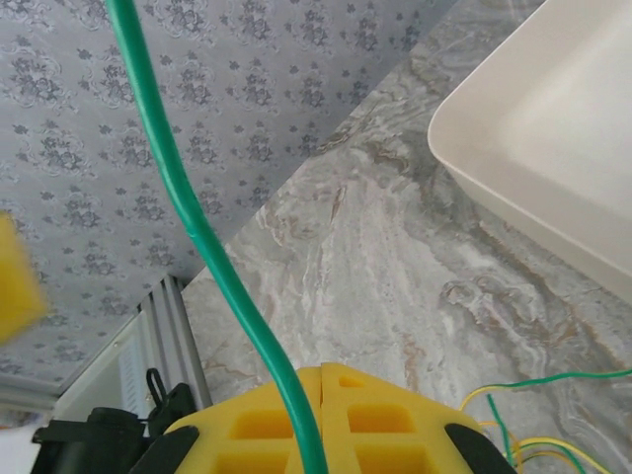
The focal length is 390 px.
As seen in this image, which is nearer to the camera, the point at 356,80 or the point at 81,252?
the point at 81,252

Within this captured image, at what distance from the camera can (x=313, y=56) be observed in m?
0.55

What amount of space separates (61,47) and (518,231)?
1.658 ft

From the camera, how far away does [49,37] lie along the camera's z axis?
0.41 meters

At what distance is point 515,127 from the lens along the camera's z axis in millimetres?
368

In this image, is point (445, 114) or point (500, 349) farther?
point (445, 114)

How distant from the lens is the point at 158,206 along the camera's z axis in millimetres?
565

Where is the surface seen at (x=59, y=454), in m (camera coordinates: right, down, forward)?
(-0.204, 0.172, 0.302)

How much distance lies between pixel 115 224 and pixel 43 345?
239 mm

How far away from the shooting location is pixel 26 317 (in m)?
0.09

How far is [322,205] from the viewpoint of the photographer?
486 millimetres

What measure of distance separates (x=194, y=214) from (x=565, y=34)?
0.42 m

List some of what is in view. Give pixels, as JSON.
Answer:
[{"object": "green cable", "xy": [189, 218]}]

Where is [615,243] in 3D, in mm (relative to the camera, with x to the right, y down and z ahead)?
(214, 4, 274)

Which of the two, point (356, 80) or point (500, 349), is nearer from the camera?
point (500, 349)

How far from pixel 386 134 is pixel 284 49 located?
0.19 metres

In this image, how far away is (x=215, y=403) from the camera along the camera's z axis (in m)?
0.43

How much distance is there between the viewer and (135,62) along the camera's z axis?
0.149 feet
